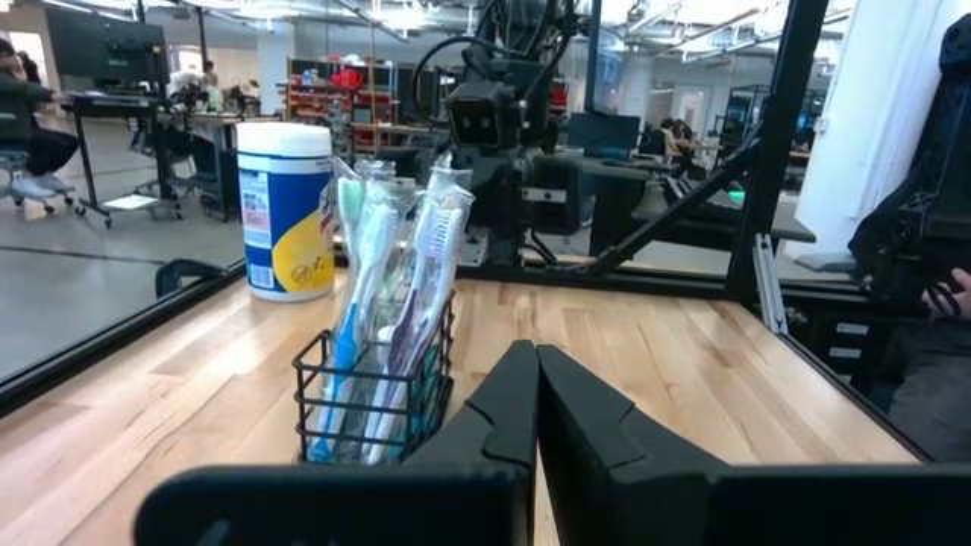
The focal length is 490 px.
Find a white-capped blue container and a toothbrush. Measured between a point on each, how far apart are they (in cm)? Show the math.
White-capped blue container: at (284, 161), depth ≈ 60.8 cm
Toothbrush: at (375, 244), depth ≈ 29.7 cm
Difference in the image plane ≈ 22.4 cm
Depth difference = 60.8 − 29.7 = 31.1 cm
Straight-line distance = √(difference in the image plane² + depth difference²) = √(22.4² + 31.1²) = 38.3 cm
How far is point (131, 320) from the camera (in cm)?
55.1
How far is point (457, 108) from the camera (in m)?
0.416
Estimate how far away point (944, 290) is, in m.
0.813
